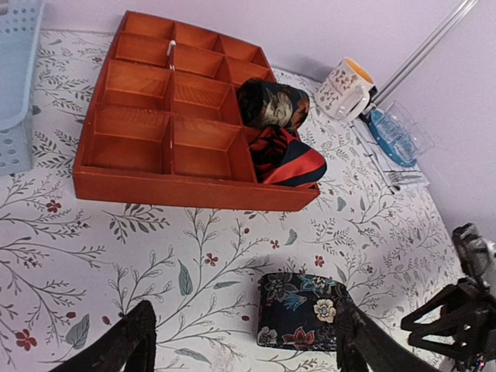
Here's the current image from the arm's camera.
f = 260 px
To get my fingers lined up with the orange divided tray located at <167, 159>, which way and how far do I move sideways? (in millimetres) 79 left
In gripper-forward terms, how far away is the orange divided tray located at <167, 159> from the tips? (in millimetres) Just the number. 179
